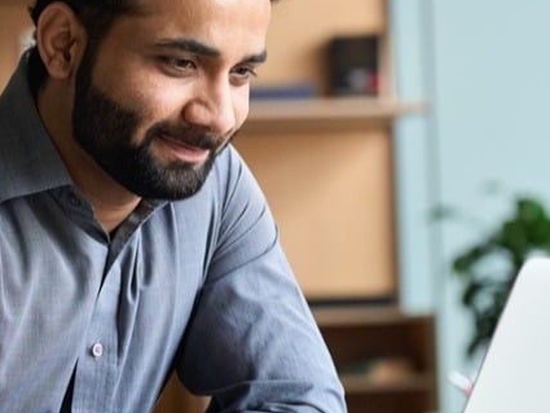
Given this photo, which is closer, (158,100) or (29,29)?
(158,100)

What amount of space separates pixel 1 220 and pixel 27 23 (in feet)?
10.9

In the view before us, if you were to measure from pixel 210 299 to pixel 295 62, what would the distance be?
316 cm

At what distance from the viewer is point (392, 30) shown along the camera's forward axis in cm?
520

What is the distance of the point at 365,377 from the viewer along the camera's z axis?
16.1 feet

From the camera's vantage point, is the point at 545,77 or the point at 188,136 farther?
the point at 545,77

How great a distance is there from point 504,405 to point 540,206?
2.87 m

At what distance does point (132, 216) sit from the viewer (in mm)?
1910

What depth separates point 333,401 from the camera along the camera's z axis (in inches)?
76.7

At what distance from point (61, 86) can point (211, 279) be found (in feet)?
0.97

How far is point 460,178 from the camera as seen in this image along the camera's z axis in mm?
5296

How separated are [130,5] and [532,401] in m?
0.61

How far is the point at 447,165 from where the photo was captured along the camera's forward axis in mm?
5294

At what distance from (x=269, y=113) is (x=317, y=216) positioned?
46 centimetres

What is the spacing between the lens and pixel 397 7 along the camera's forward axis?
5.26 m

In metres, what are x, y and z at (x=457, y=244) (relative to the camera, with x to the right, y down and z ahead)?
(0.54, 0.11, 5.25)

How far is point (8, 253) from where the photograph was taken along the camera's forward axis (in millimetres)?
1763

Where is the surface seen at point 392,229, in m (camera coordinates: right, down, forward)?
(0.34, 0.07, 5.16)

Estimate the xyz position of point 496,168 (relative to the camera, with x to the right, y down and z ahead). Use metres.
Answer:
(0.66, -0.11, 5.32)

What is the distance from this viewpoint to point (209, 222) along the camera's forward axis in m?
2.02
